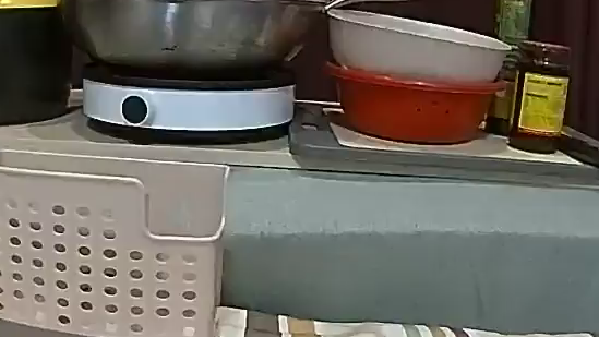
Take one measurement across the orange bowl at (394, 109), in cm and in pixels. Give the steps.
Real size ~ 17.0 cm
Opposite edges: (340, 100), (484, 115)
Apparent size = sqrt((484 - 340)**2 + (115 - 100)**2) = 145 px
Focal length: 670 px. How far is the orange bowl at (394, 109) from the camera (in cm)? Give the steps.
Depth = focal length * real size / apparent size = 670 * 17.0 / 145 = 78.6 cm
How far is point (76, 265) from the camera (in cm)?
46.6
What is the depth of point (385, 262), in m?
0.627
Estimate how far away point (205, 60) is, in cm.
68.8
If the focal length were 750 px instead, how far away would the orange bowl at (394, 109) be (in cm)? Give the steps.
Depth = focal length * real size / apparent size = 750 * 17.0 / 145 = 87.9 cm
